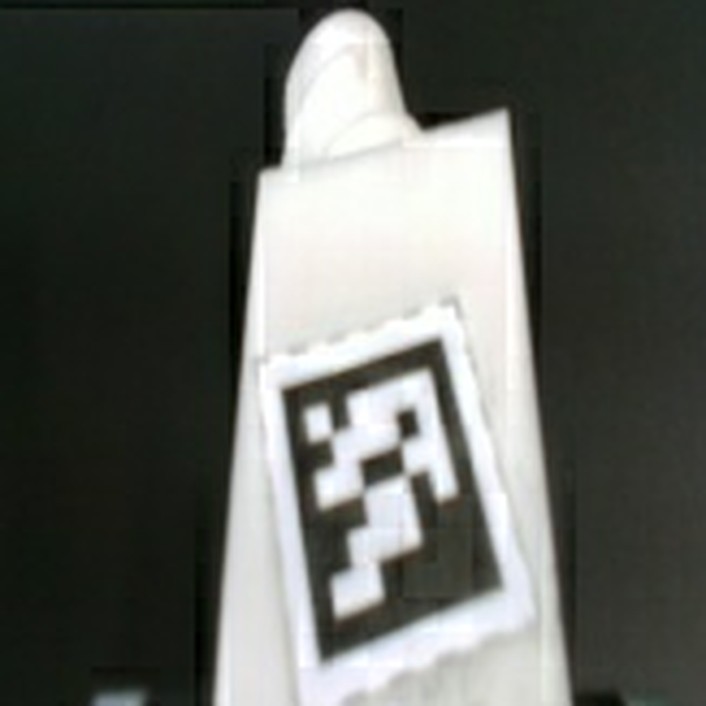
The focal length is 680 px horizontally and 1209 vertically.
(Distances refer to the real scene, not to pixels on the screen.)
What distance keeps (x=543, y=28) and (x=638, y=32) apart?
22 mm

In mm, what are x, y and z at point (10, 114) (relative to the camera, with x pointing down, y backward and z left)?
(-28, -144, 72)

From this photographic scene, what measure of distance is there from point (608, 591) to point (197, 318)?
0.075m

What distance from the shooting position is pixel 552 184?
0.141m

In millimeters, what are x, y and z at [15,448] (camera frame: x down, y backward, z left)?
(9, -114, 57)

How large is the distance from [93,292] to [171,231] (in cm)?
1.6

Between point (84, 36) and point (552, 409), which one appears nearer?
point (552, 409)

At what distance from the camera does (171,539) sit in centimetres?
10.9

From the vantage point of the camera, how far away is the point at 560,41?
0.158 meters

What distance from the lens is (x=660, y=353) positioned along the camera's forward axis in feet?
0.414

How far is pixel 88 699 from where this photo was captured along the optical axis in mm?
99

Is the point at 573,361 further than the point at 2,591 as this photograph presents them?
Yes

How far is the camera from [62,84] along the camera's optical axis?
0.148 metres

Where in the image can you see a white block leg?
(378, 426)

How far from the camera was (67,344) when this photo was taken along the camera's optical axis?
12.2cm

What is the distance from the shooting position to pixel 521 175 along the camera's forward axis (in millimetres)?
142

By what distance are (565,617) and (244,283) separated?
65 mm

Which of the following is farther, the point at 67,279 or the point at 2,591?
the point at 67,279
